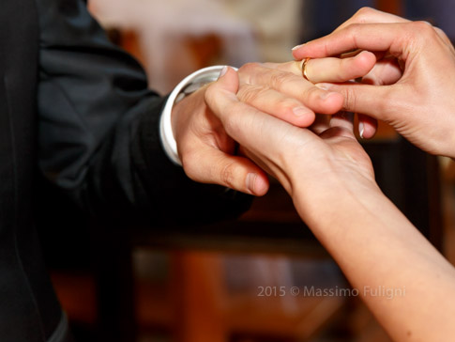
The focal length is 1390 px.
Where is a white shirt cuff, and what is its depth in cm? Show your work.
Location: (179, 96)
Edges: (162, 147), (205, 67)
Apparent size = √((205 - 162)² + (147 - 67)²) = 91 px
True size ≈ 7.5 cm
Depth = focal length · true size / apparent size = 1390 · 7.5 / 91 = 114.6 cm
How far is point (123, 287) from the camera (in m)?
1.421
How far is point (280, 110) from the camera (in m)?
0.952
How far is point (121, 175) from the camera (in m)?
1.123
